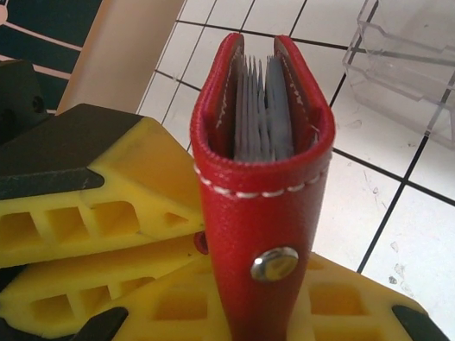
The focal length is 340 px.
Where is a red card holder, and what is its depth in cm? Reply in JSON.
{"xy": [262, 206], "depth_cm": 4.3}
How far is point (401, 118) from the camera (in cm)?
29.0
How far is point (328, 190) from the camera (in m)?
0.321
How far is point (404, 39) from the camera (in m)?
0.305
